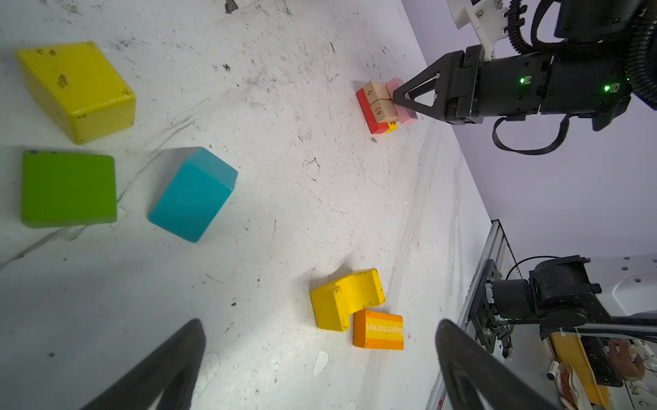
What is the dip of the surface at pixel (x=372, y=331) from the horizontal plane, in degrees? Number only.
1

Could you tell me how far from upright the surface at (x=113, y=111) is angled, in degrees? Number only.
1

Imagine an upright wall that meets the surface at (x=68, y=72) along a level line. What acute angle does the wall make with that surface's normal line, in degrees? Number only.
3

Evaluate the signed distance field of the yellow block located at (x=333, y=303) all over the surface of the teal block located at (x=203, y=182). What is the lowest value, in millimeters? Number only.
90

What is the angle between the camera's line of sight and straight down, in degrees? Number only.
46

